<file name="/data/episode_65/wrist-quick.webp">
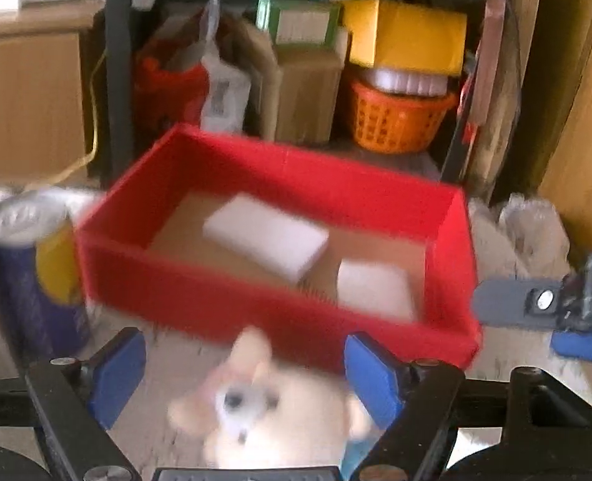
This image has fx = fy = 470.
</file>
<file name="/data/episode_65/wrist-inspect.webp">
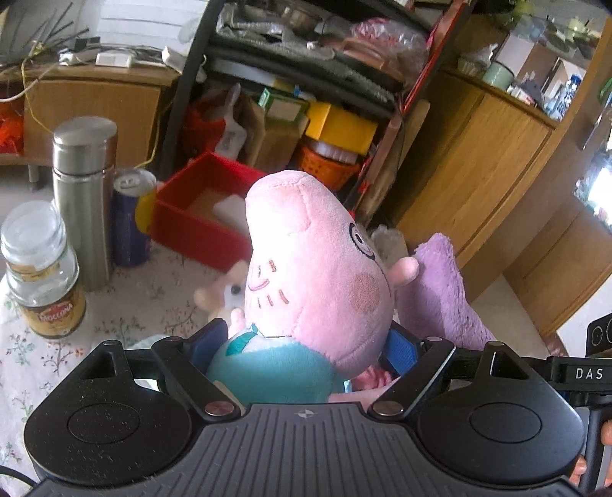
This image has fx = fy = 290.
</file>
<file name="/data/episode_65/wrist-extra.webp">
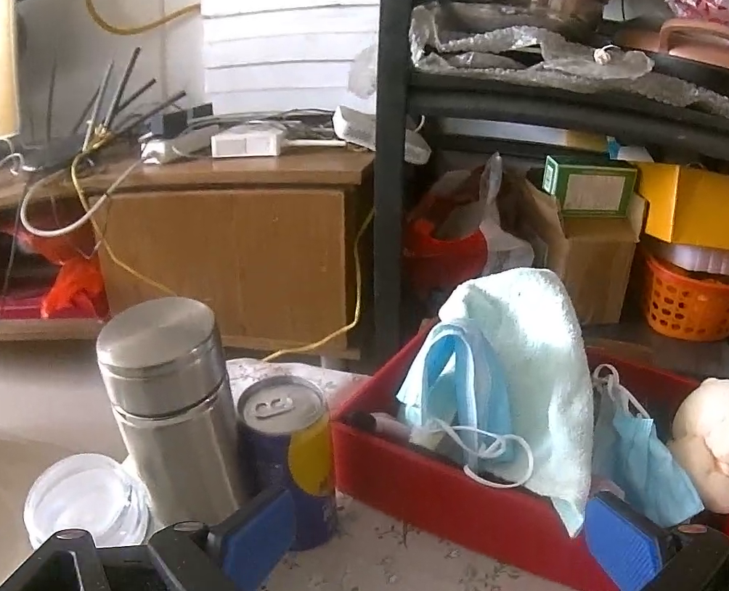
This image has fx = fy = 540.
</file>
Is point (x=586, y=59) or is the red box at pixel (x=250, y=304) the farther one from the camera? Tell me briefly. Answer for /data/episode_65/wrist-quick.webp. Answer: Point (x=586, y=59) is more distant.
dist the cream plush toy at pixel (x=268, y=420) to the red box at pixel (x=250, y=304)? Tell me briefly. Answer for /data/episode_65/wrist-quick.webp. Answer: It comes to 3.2 inches.
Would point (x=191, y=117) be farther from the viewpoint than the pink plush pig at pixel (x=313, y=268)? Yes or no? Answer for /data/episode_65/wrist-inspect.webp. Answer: Yes
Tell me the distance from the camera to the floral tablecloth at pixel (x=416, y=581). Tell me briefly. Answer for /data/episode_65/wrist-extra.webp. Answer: 12.3 inches.
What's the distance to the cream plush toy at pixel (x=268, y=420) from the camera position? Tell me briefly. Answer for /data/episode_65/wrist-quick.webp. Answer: That's 9.1 inches.
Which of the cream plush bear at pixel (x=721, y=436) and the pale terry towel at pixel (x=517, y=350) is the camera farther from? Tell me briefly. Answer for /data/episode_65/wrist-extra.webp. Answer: The farther one is the pale terry towel.
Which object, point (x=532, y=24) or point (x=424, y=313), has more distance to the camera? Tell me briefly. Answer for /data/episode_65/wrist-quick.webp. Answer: Point (x=532, y=24).
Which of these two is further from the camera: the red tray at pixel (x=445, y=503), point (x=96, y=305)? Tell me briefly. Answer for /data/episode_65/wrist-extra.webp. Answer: Point (x=96, y=305) is the more distant one.
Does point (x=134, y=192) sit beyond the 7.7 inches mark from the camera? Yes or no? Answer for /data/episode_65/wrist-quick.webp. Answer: Yes
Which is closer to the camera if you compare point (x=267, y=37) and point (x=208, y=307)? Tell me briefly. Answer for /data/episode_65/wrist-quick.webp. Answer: Point (x=208, y=307) is nearer.
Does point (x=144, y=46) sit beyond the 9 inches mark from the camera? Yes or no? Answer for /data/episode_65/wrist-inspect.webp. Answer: Yes
